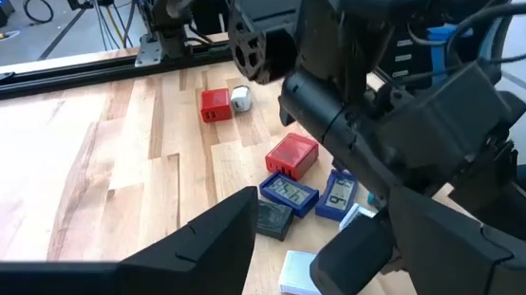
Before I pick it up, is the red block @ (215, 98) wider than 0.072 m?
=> No
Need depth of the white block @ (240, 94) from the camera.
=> Depth: 0.495 m.
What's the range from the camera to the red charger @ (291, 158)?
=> Maybe 0.374 m.
